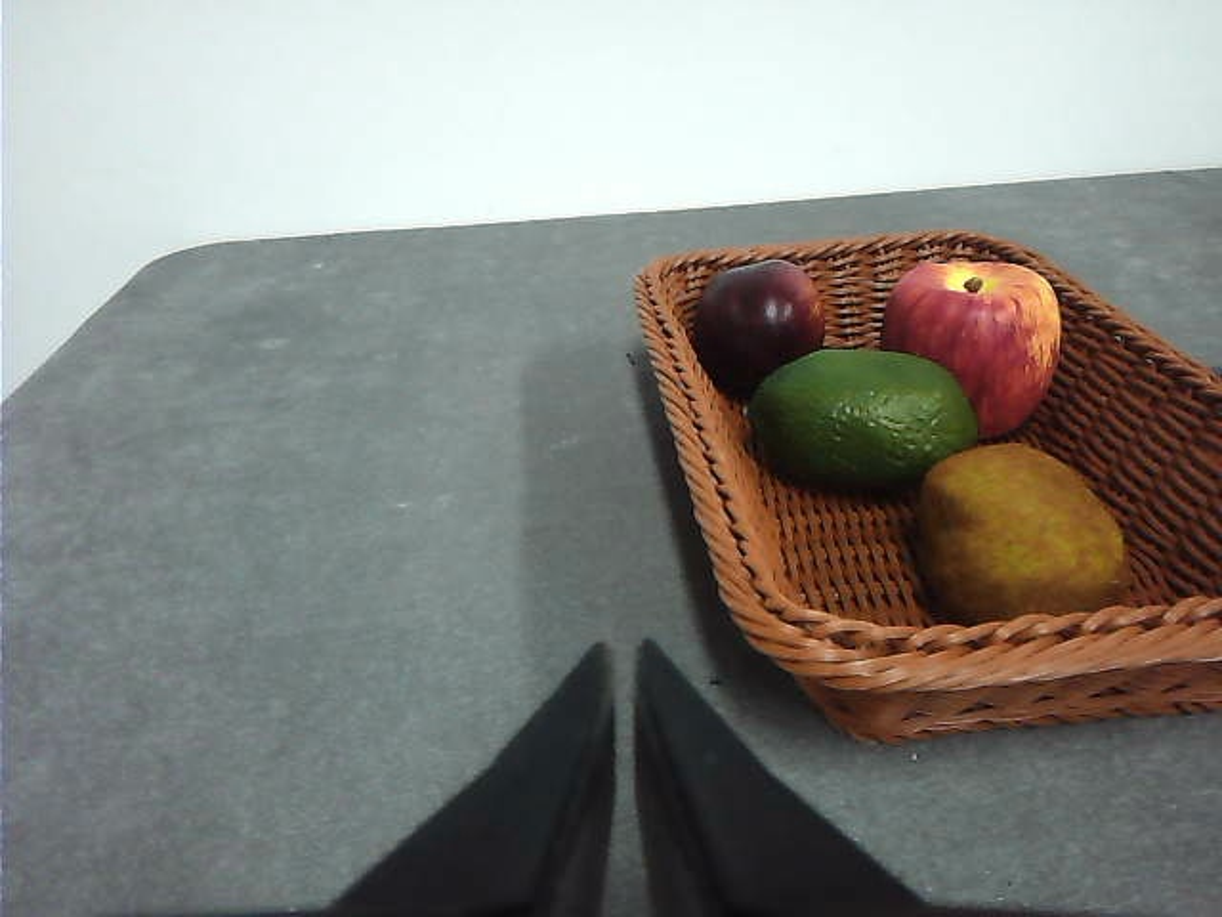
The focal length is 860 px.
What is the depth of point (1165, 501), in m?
0.306
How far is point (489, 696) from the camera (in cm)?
27.7
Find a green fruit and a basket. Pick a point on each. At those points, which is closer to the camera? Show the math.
Green fruit: pixel (863, 413), depth: about 31.6 cm
Basket: pixel (764, 575), depth: about 22.3 cm
Depths: 22.3 < 31.6
Answer: basket
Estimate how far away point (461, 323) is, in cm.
53.6
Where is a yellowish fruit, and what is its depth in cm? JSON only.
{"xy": [1016, 533], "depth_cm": 25.5}
